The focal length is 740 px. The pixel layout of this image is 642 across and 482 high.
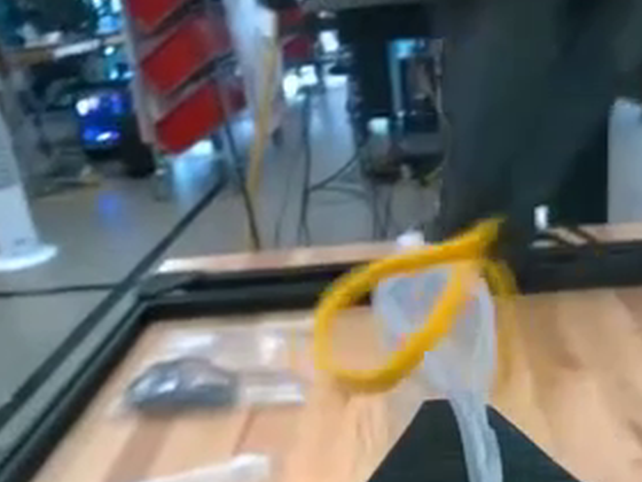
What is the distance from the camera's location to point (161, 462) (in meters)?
0.529

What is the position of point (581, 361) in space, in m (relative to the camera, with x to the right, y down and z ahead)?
(0.210, 0.097, 0.577)

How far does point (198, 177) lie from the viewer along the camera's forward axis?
4609 millimetres

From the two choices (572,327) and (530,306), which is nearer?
(572,327)

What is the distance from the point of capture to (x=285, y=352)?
0.668 m

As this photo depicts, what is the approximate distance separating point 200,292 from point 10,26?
14.925ft

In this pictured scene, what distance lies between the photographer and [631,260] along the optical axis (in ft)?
2.311

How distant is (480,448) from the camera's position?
0.084 metres

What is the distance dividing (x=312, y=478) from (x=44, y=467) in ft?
0.672

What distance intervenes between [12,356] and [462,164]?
2816mm

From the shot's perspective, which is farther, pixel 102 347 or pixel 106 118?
pixel 106 118

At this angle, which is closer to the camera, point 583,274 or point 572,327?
point 572,327

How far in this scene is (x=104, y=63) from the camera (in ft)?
16.422

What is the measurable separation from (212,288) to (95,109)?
4.420m

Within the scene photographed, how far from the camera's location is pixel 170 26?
13.298 ft

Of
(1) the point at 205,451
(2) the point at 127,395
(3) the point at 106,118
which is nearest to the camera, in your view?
(1) the point at 205,451

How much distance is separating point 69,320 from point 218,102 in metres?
1.615

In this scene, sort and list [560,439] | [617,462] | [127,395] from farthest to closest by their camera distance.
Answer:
[127,395]
[560,439]
[617,462]

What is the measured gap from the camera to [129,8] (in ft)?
13.417

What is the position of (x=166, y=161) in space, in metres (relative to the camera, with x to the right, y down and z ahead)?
(-0.856, -0.433, 4.348)

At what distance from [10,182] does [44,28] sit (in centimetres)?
161.2

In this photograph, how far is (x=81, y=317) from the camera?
296.3 cm

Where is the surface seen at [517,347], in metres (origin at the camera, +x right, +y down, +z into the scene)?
(0.168, 0.091, 0.619)
